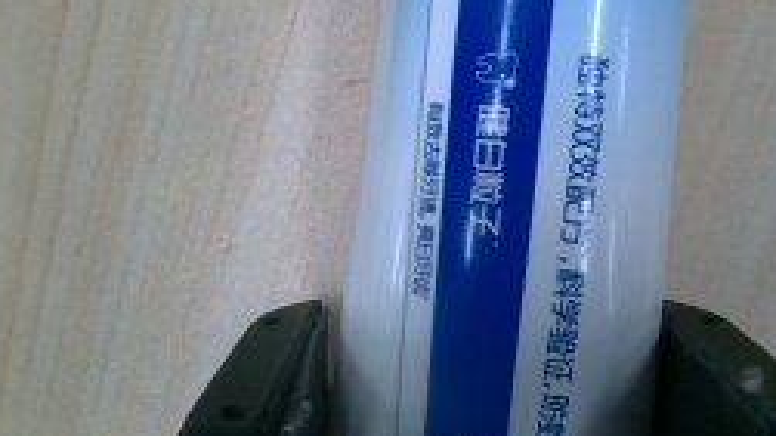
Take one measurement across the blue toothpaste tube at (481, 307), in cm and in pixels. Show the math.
Real size ≈ 3.7 cm
Edge pixels: (347, 298), (655, 320)
Size in pixels = √((655 − 347)² + (320 − 298)²) = 309 px
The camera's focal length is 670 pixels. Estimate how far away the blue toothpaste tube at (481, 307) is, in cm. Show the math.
Depth = focal length × real size ÷ size in pixels = 670 × 3.7 ÷ 309 = 8.0 cm
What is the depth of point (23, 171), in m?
0.11
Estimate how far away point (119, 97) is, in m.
0.11
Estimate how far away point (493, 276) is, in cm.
7.4
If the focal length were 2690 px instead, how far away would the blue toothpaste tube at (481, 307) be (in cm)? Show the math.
Depth = focal length × real size ÷ size in pixels = 2690 × 3.7 ÷ 309 = 32.2 cm
